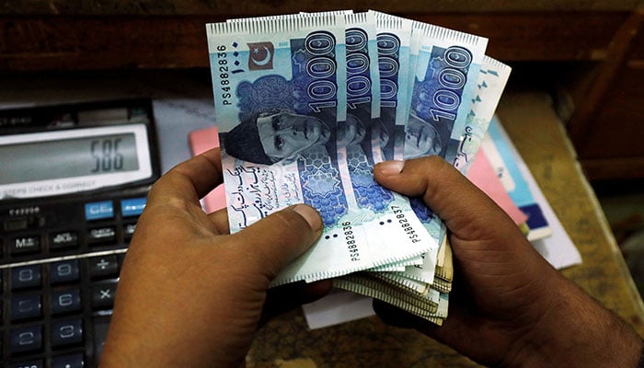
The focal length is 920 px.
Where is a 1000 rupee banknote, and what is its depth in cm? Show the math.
Location: (293, 138)
Endpoints: (250, 22), (342, 272)
Size in the image = sqrt((342 - 250)**2 + (272 - 22)**2) = 266 px
Physical size ~ 13.2 cm
Distance = focal length * physical size / size in the image = 920 * 13.2 / 266 = 45.7 cm
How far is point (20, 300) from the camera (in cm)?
46.7
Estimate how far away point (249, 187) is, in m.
0.46
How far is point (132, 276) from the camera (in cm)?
40.7
